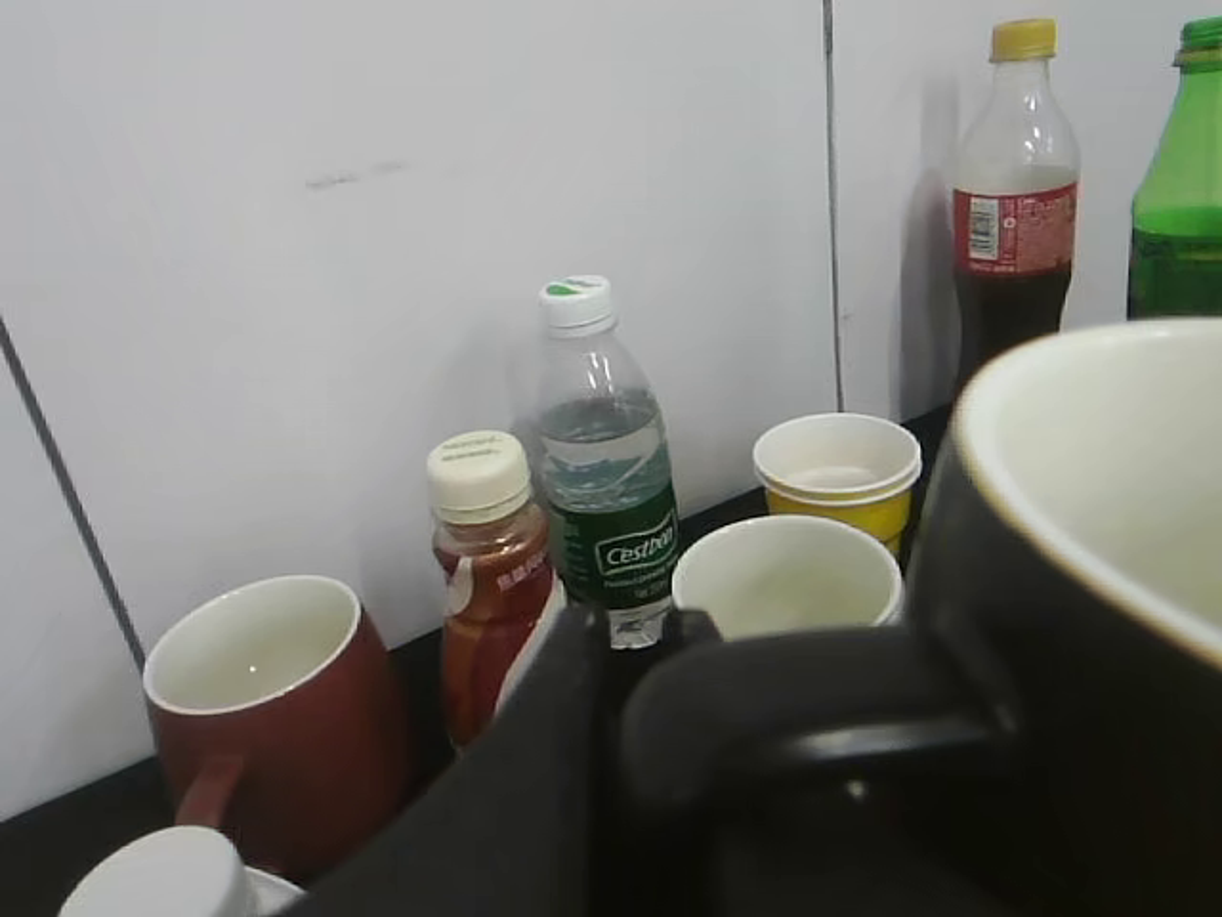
- What's the biggest dimension of the small brown bottle at pixel <491, 575>?
A) 7.9 centimetres
B) 3.9 centimetres
C) 16.1 centimetres
- A
- I'm curious how wide the small brown bottle at pixel <491, 575> is.
A) 1.6 centimetres
B) 3.3 centimetres
- B
- Estimate the distance between the camera and the small brown bottle at pixel <491, 575>.
A) 28.5 centimetres
B) 72.8 centimetres
C) 45.6 centimetres
- A
- the depth at the dark-red mug at pixel <270, 717>?
A) 31.1 centimetres
B) 21.7 centimetres
- A
